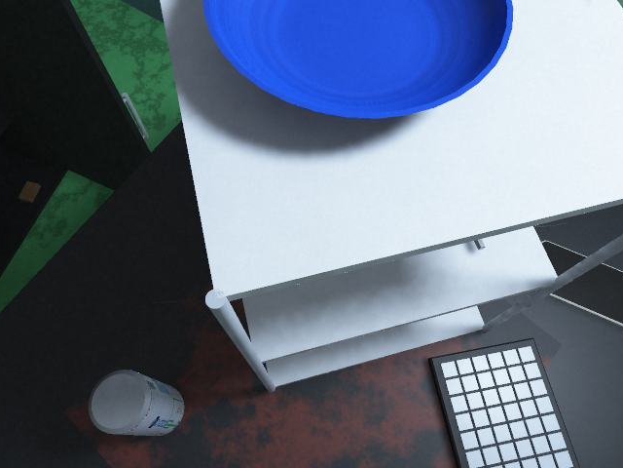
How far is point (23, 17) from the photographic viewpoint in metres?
0.81

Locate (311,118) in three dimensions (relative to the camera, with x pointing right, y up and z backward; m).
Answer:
(0.000, 0.059, -0.244)

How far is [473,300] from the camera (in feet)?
1.30

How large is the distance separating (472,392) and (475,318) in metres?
0.09

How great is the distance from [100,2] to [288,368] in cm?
175.3

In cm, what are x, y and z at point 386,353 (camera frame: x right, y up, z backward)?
(8.9, -14.0, -55.7)

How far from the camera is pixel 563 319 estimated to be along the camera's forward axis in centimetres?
58.4

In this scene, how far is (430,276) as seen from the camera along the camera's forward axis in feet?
1.32

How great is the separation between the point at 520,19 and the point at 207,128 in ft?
0.63

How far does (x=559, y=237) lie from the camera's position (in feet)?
2.06

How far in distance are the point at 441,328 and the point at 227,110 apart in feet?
1.38

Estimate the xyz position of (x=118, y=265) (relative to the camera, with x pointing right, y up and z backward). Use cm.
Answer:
(-24.3, -4.0, -60.6)

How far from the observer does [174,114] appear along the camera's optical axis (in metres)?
1.58

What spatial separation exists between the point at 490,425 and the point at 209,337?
1.098 feet

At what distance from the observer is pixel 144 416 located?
0.41 m

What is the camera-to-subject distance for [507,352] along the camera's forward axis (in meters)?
0.55

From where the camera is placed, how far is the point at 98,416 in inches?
16.13

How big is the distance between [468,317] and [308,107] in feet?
1.45
